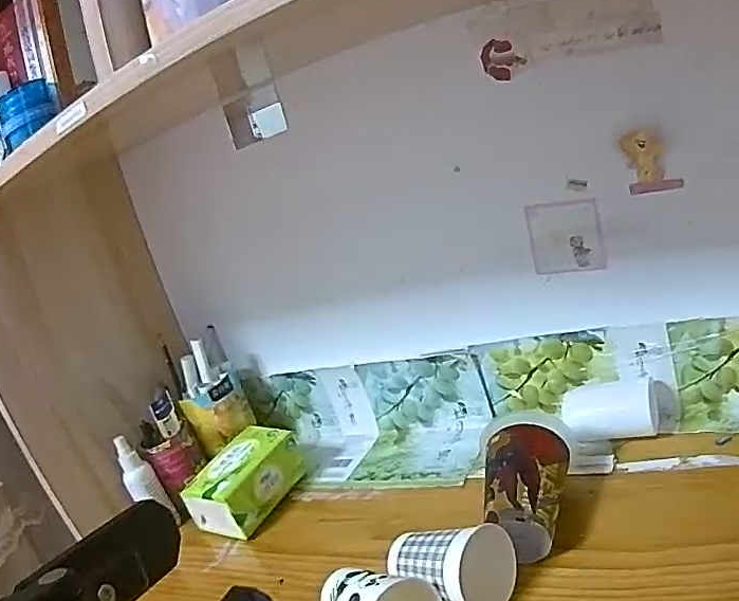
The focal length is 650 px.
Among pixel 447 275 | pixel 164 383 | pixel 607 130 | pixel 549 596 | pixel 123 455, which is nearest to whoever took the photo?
pixel 549 596

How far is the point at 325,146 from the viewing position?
2.236ft

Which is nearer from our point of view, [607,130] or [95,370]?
[607,130]

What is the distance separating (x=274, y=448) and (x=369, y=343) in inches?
6.33

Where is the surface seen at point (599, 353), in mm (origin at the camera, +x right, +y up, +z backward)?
(229, -52, -622)

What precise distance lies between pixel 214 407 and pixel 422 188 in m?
0.368

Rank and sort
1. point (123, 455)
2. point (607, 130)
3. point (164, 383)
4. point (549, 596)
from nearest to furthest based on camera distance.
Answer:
1. point (549, 596)
2. point (607, 130)
3. point (123, 455)
4. point (164, 383)

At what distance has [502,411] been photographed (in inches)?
27.62

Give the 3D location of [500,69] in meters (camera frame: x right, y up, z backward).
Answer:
(0.108, 0.213, -0.564)

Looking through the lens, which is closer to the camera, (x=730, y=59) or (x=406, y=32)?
(x=730, y=59)

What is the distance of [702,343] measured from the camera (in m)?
0.564

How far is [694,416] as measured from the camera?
583 millimetres

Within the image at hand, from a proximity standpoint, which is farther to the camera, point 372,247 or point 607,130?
point 372,247

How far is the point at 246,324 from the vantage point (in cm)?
83.3

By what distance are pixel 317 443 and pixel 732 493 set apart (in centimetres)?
52.1

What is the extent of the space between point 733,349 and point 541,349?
0.195m

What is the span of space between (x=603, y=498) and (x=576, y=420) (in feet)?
0.305

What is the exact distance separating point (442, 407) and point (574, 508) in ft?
0.774

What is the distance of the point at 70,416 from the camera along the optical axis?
28.27 inches

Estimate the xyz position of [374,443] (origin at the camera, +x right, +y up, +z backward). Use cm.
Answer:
(0.4, -17.0, -77.3)

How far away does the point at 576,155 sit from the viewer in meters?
0.561

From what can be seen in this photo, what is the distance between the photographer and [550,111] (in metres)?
0.557

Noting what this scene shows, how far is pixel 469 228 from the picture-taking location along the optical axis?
2.099 ft
